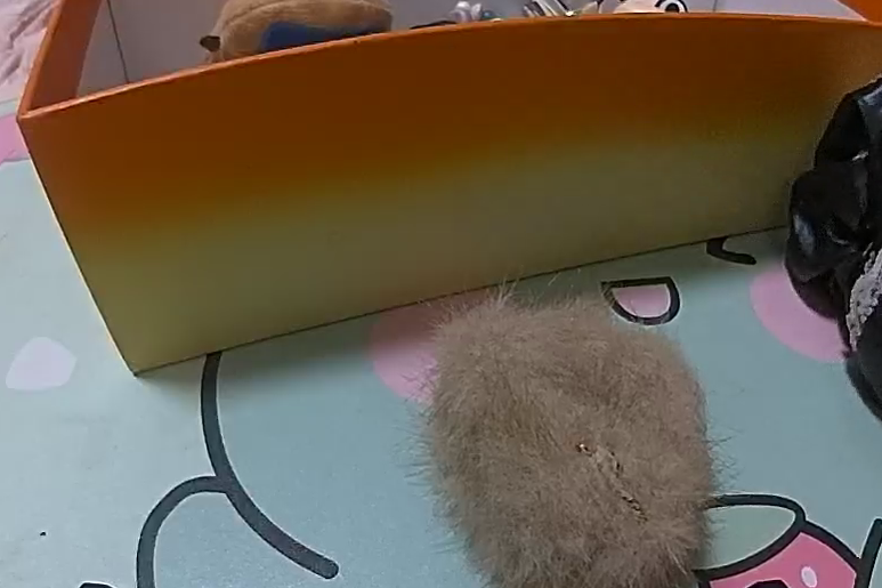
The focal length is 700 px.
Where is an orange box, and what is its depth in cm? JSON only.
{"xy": [285, 191], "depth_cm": 12.0}
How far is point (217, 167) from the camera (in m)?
0.111
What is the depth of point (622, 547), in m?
0.093
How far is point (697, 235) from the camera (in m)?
0.170
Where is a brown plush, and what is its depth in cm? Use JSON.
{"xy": [571, 459], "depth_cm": 10.1}
